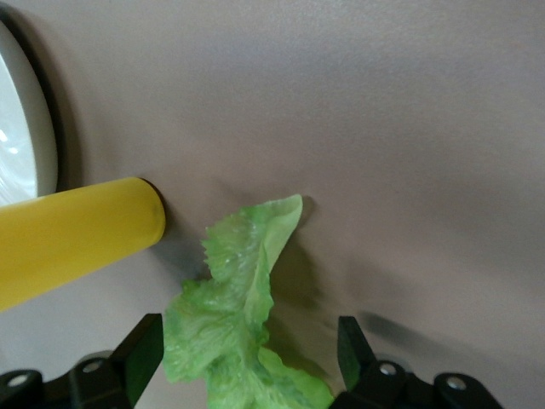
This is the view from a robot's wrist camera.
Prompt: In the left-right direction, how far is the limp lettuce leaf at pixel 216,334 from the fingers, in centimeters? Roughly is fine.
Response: 2 left

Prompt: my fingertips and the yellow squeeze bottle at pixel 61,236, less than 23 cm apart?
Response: yes

